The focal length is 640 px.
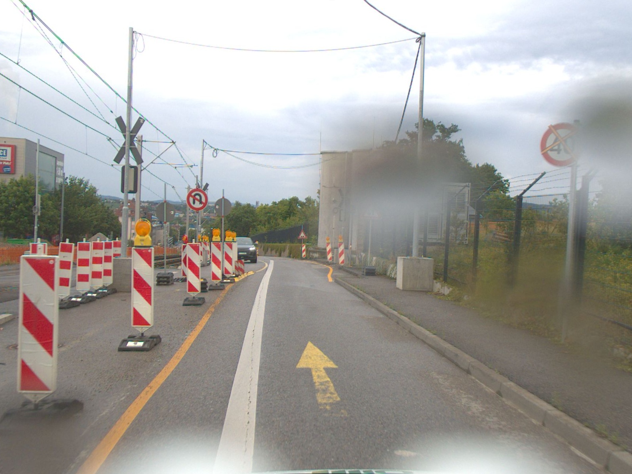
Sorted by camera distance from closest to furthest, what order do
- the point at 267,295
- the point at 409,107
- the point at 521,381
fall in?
the point at 521,381 → the point at 267,295 → the point at 409,107

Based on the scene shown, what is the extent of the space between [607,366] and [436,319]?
4077mm

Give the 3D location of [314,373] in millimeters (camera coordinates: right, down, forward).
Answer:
(-21, 1474, 7264)

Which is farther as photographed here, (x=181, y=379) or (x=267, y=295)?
(x=267, y=295)

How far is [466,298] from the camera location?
14.4 meters

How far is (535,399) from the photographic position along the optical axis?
5667mm

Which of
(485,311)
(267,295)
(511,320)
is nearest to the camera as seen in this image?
(511,320)

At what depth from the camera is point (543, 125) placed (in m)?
8.79

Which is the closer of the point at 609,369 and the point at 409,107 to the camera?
the point at 609,369

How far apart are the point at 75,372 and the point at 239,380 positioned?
2061 mm

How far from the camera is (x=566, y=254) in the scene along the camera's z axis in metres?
18.4

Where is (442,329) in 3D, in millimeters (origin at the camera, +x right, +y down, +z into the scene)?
(1980, 1384, 9959)

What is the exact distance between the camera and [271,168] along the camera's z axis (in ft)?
124

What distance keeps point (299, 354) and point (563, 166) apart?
14.4 ft

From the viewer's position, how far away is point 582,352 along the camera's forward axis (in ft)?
26.7

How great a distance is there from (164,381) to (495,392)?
11.1 feet

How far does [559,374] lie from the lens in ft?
22.2

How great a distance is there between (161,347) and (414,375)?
3.50m

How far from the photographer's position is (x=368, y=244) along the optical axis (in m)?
30.8

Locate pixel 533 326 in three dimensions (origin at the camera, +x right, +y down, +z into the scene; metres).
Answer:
(3.51, 1.38, 10.23)

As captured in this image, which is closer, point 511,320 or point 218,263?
point 511,320

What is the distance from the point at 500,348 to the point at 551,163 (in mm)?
2615

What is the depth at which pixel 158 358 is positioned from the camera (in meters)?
7.89
